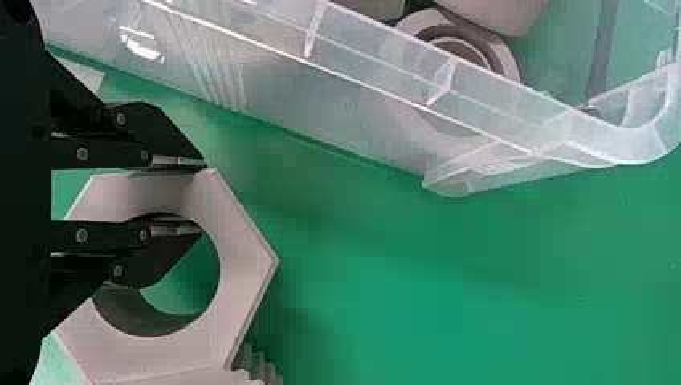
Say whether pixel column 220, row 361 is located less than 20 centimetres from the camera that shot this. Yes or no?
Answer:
yes
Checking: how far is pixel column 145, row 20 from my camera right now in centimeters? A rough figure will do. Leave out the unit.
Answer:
15
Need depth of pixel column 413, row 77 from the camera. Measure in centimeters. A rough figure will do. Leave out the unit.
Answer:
12
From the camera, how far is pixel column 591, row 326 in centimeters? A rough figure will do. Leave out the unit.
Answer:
27
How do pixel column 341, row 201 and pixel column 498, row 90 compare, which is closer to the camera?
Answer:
pixel column 498, row 90
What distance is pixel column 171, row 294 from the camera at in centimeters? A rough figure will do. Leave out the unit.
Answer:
22
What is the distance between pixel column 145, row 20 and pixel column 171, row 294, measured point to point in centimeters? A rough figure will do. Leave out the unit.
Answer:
16
